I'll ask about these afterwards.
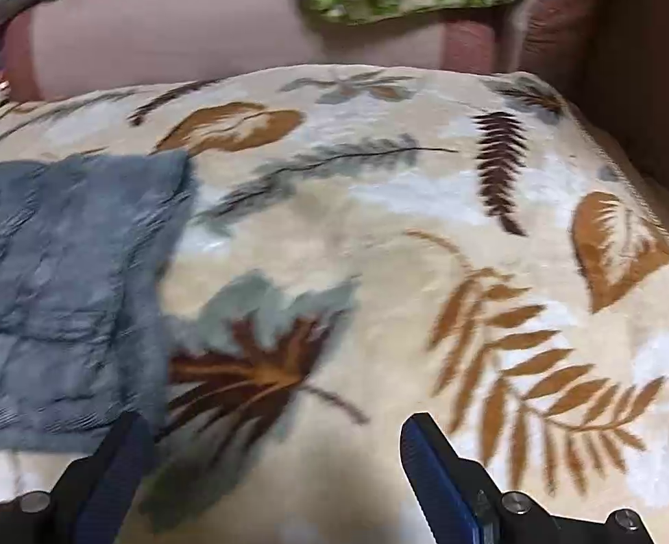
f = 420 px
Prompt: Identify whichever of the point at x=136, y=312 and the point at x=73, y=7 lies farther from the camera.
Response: Probably the point at x=73, y=7.

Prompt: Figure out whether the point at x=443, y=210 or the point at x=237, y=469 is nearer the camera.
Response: The point at x=237, y=469 is the nearer one.

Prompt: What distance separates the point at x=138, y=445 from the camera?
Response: The point at x=138, y=445 sits about 3.9 in away.

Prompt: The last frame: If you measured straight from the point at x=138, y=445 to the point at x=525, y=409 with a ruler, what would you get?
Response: Approximately 7.5 in.

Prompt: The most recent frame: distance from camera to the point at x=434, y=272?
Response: Roughly 9.6 in.

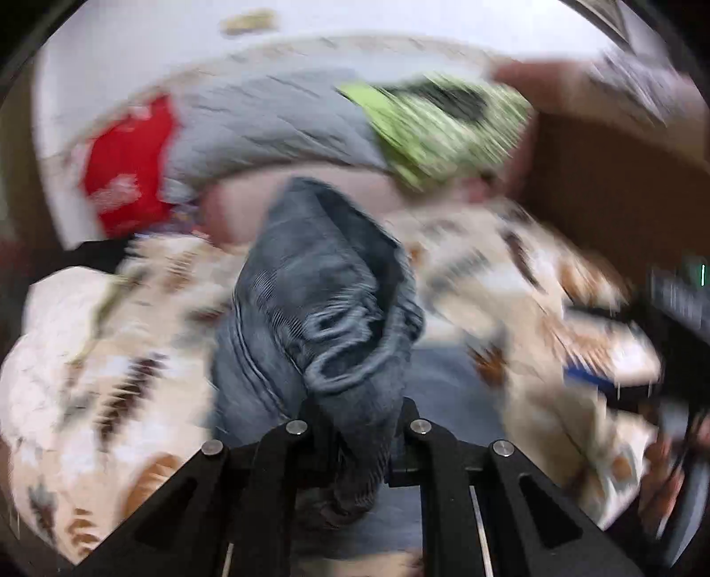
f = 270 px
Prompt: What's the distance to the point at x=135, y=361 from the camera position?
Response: Looks like 11.9 in.

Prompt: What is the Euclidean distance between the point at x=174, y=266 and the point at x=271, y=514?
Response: Looks like 25.1 in.

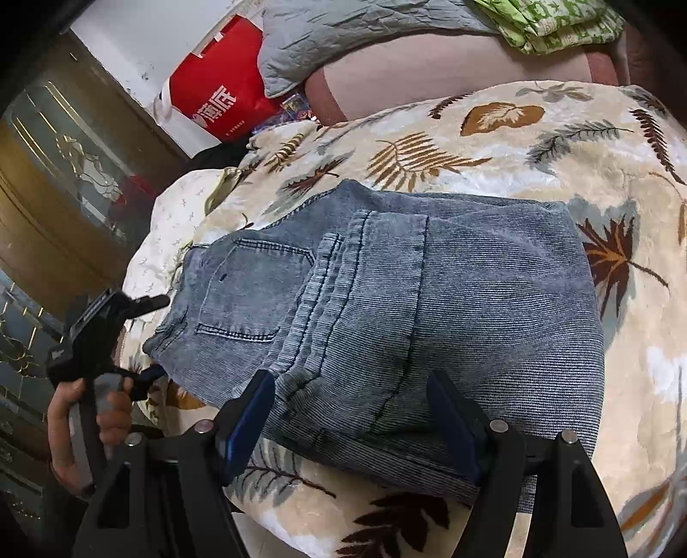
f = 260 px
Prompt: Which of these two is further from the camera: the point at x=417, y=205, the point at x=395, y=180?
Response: It would be the point at x=395, y=180.

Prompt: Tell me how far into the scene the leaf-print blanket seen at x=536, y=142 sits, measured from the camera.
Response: It's roughly 8.1 in from the lens.

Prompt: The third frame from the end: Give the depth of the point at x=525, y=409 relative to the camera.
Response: Looks like 8.0 in.

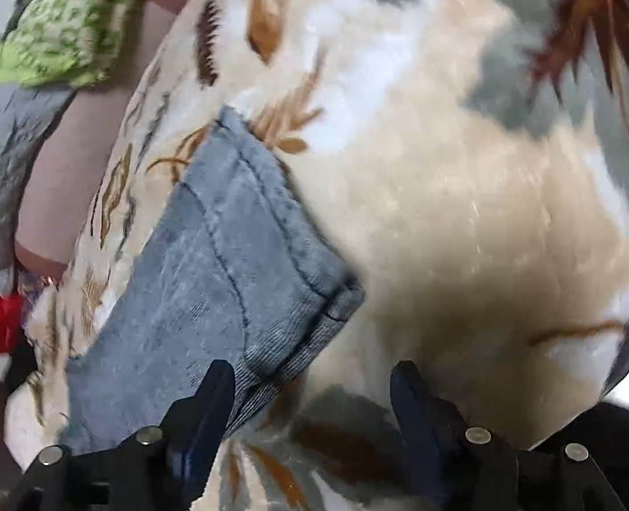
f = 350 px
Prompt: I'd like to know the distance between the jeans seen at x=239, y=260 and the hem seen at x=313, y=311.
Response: About 2.3 in apart.

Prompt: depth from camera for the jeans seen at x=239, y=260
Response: About 7.3 in from the camera.

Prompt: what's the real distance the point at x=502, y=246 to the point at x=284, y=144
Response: About 5.3 in, straight-line.

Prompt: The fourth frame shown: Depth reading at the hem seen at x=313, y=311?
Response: Close to 5.8 in.

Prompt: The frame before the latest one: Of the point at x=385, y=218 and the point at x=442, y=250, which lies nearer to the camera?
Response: Should be the point at x=442, y=250.

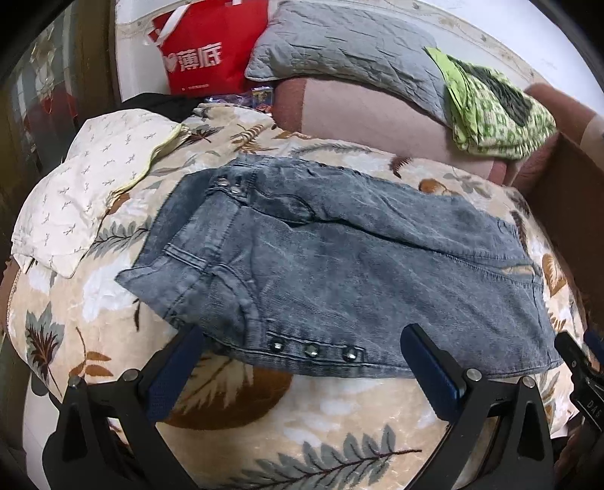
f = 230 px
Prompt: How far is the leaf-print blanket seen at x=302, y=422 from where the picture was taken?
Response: I'd say 6.2 in.

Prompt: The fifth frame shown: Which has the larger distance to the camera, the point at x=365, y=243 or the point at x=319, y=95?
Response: That's the point at x=319, y=95.

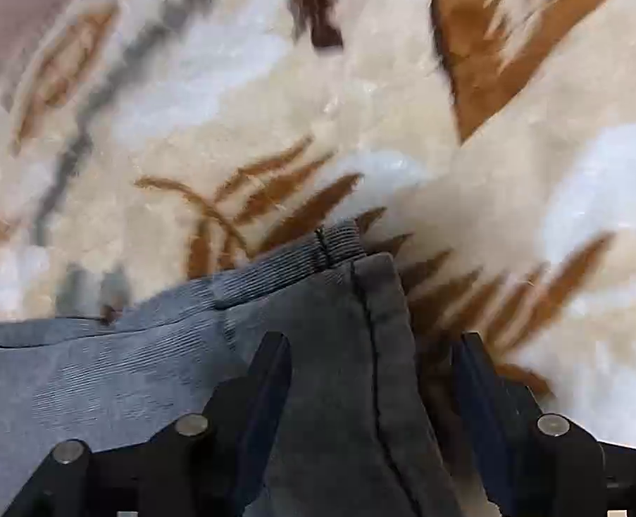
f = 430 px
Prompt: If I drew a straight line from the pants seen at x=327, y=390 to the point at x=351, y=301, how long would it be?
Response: The distance is about 1.2 in.

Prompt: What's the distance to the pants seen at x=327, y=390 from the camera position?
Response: Depth: 5.3 in.

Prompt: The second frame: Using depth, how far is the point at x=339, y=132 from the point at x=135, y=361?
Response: That's roughly 24.6 in.

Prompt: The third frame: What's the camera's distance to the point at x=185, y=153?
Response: That's 39.8 in.

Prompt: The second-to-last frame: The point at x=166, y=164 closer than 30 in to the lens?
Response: Yes.

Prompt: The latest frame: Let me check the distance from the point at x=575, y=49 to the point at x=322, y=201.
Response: Somewhere around 4.6 in.

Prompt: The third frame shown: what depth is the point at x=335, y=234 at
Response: About 9.0 in.

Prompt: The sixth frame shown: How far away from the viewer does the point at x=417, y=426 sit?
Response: Somewhere near 4.9 in.

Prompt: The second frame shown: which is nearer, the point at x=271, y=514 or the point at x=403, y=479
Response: That would be the point at x=271, y=514.

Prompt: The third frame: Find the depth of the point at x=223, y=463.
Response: It's about 2.4 in away.

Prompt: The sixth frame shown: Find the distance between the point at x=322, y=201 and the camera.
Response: 6.5 in from the camera.

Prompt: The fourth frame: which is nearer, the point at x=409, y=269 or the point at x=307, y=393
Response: I'd say the point at x=409, y=269.

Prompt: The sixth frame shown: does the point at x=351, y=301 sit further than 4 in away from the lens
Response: Yes.

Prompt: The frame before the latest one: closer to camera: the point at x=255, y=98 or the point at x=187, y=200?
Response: The point at x=187, y=200 is the nearer one.

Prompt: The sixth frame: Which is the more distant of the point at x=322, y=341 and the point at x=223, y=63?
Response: The point at x=223, y=63 is more distant.

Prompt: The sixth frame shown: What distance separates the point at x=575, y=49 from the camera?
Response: I'd say 5.1 in.

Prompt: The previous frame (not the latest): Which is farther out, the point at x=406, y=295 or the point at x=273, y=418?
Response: The point at x=406, y=295.

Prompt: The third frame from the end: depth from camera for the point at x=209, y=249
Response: Somewhere near 8.1 in.

